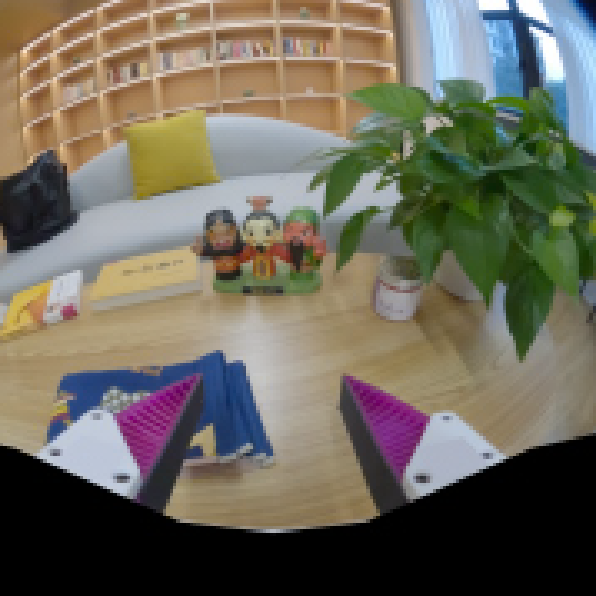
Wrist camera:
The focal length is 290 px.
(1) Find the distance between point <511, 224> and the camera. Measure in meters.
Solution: roughly 0.210 m
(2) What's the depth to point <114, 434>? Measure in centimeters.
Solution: roughly 8.0 cm
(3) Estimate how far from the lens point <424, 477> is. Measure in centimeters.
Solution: roughly 7.0 cm
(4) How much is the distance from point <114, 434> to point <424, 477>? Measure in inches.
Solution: roughly 4.1 in
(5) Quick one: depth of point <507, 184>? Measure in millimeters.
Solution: roughly 201 mm
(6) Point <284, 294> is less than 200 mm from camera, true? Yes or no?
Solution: no
